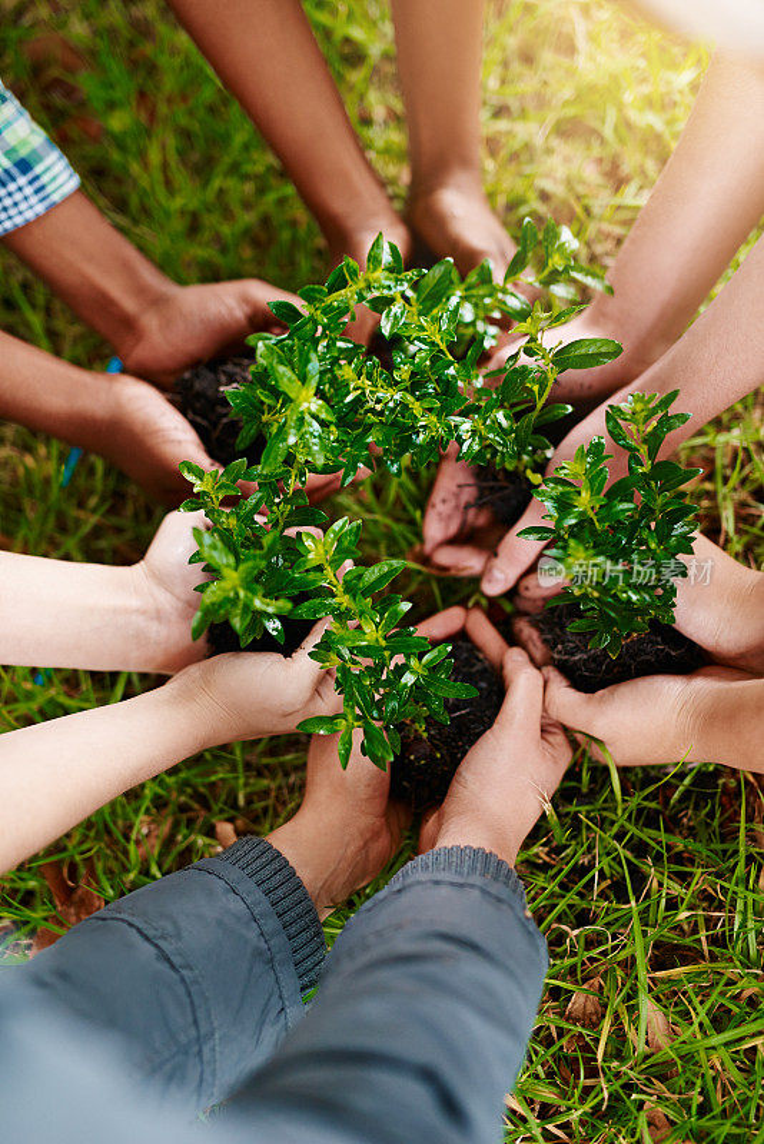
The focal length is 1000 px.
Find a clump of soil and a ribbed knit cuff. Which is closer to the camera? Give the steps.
Clump of soil: pixel (449, 740), depth: about 69.7 cm
Ribbed knit cuff: pixel (283, 901), depth: about 61.8 cm
Compare the depths: 61.8 < 69.7
Closer to the camera: ribbed knit cuff
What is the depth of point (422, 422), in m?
0.564
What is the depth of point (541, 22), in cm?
91.6
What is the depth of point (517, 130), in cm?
90.0
